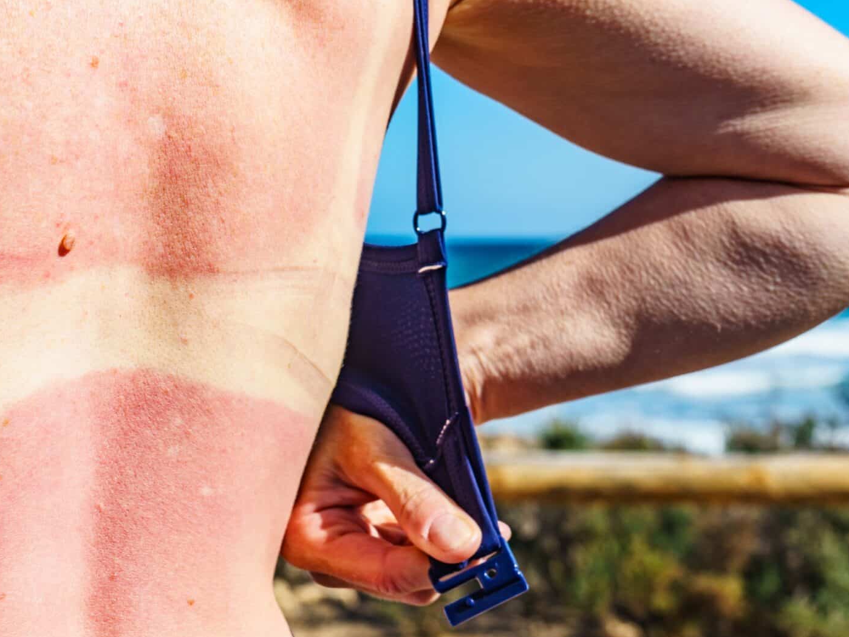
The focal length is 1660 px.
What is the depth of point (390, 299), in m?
0.546
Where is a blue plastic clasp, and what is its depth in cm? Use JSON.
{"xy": [490, 586], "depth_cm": 52.0}
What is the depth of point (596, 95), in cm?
56.4
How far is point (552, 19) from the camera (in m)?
0.551
